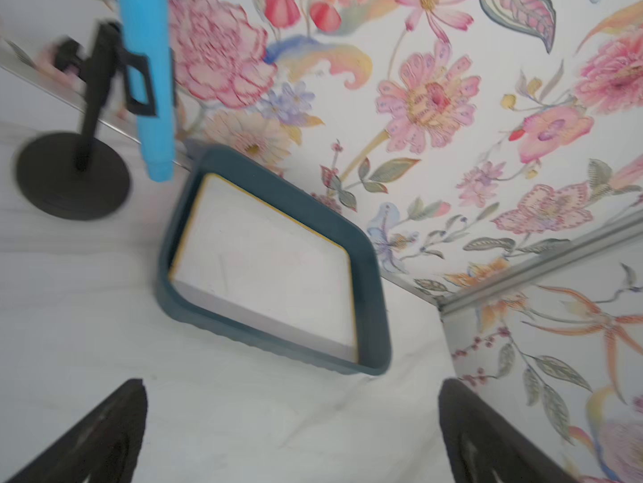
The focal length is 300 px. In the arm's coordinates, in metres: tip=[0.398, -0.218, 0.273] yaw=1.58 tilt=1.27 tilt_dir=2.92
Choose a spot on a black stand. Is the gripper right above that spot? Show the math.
Black stand: at (73, 176)
Going straight down, the gripper lands at: (111, 466)
Offset right in the picture ≈ -0.137 m
Offset up in the picture ≈ 0.246 m
Picture right, in the arm's axes = (cos(yaw), sin(yaw)) = (cos(1.58), sin(1.58)) = (-0.009, 1.000)
Picture up, in the arm's axes = (-sin(yaw), cos(yaw)) = (-1.000, -0.009)
Move = offset right × picture right + offset up × picture up = -0.137 × (-0.009, 1.000) + 0.246 × (-1.000, -0.009) = (-0.245, -0.139) m
New position = tip + move = (0.398, -0.218) + (-0.245, -0.139) = (0.153, -0.357) m
Distance to move = √((-0.245)² + (-0.139)²) = 0.282 m
Lined up (within 0.02 m)? 0.282 ≥ 0.02, so no
